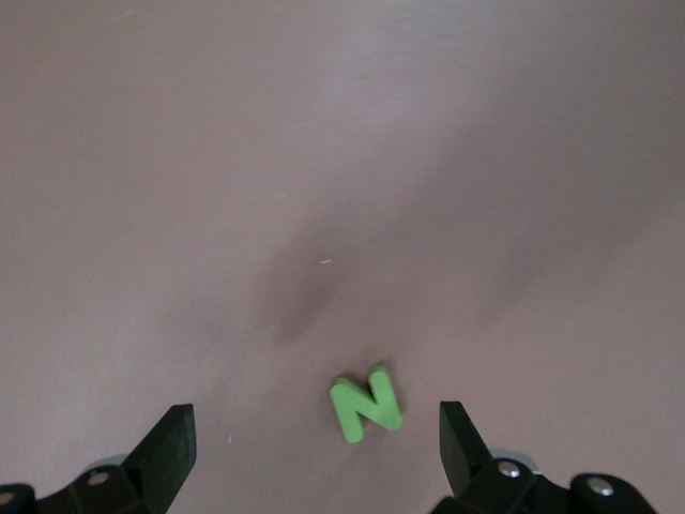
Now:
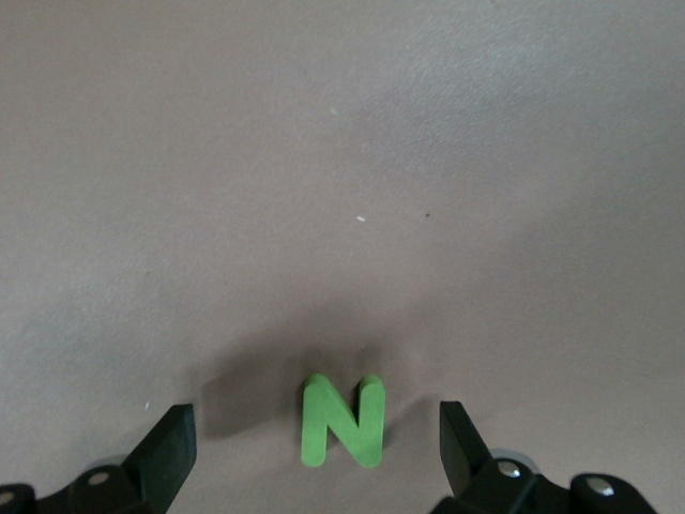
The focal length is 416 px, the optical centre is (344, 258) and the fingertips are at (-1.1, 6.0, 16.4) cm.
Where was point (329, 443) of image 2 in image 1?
[362, 423]
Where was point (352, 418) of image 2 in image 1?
[371, 400]
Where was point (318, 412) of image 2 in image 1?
[346, 403]
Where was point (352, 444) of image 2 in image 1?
[377, 417]
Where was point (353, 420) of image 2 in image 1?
[372, 401]
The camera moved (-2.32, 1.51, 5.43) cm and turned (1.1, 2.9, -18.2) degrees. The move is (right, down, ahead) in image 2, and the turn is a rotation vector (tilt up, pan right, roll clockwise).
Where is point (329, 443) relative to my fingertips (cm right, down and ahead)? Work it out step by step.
In image 1: (362, 423)
Lens distortion: small
Without the rotation = (362, 423) rotated by (-1.1, -2.9, 18.2) degrees = (287, 427)
Disparity in x = 287 - 329 = -42 px
Pixels from centre = 287 - 344 = -57 px
Depth = (focal length · move right - pixels from centre · move ahead) / disparity = (416 · (-2.32) - (-57) · 5.43) / (-42) = (-965.12 - (-309.51)) / (-42) = -655.61 / (-42) = 15.6 cm
Right of the camera = (x - centre x) · depth / focal length = (329 - 344) · 15.6 / 416 = -0.6 cm
Down from the camera = (y - centre y) · depth / focal length = (443 - 258) · 15.6 / 416 = 6.9 cm
Offset = (right, down, depth) - fingertips = (-0.6, 6.9, 15.6) - (-1.1, 6.0, 16.4) = (0.5, 0.9, -0.8) cm
Is that point where the fingertips would close? yes
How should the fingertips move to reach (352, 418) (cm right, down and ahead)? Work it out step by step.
In image 1: (371, 400)
Lens distortion: small
Without the rotation = (371, 400) rotated by (-1.1, -2.9, 18.2) degrees = (303, 407)
Disparity in x = 303 - 352 = -49 px
Pixels from centre = 303 - 344 = -41 px
Depth = (focal length · move right - pixels from centre · move ahead) / disparity = (416 · (-2.32) - (-41) · 5.43) / (-49) = (-965.12 - (-222.63)) / (-49) = -742.49 / (-49) = 15.2 cm
Right of the camera = (x - centre x) · depth / focal length = (352 - 344) · 15.2 / 416 = 0.3 cm
Down from the camera = (y - centre y) · depth / focal length = (418 - 258) · 15.2 / 416 = 5.8 cm
Offset = (right, down, depth) - fingertips = (0.3, 5.8, 15.2) - (-1.1, 6.0, 16.4) = (1.4, -0.2, -1.2) cm
Is that point where the fingertips would close? yes
